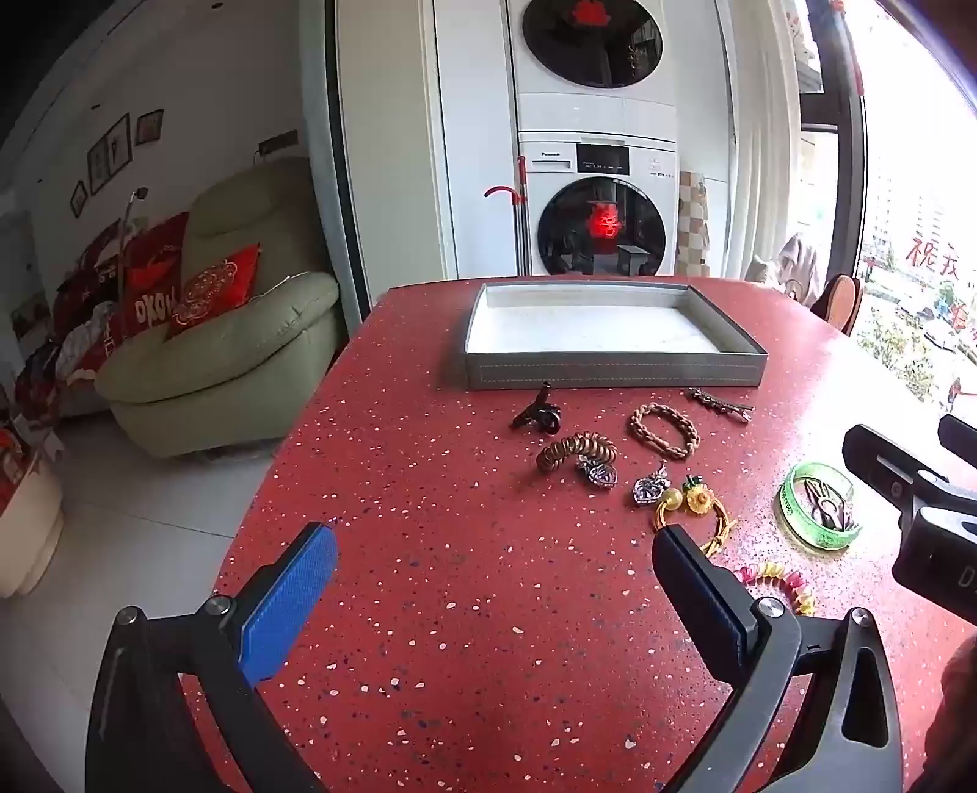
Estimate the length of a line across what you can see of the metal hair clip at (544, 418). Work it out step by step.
True size ≈ 2.8 cm
Edges: (529, 405), (558, 429)
Size in pixels = √((558 - 529)² + (429 - 405)²) = 38 px
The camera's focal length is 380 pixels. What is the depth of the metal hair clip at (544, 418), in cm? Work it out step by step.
Distance from the camera = focal length · true size / size in pixels = 380 · 2.8 / 38 = 28.0 cm
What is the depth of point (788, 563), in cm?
16.0
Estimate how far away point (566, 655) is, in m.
0.147
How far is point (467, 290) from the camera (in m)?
0.575
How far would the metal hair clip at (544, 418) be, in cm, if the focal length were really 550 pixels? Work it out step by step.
Distance from the camera = focal length · true size / size in pixels = 550 · 2.8 / 38 = 40.5 cm
